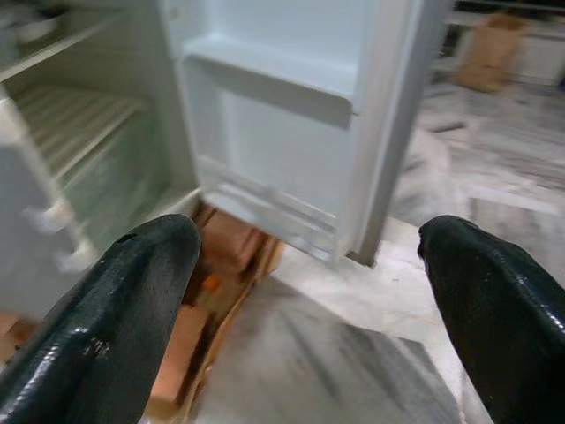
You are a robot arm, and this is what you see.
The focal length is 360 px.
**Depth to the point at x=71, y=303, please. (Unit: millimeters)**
61

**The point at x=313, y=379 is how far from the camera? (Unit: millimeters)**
871

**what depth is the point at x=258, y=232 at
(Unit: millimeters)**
1040

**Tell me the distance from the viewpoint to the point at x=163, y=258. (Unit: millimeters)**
82

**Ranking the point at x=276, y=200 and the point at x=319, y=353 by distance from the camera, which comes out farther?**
point at x=319, y=353

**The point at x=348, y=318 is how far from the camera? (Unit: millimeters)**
974

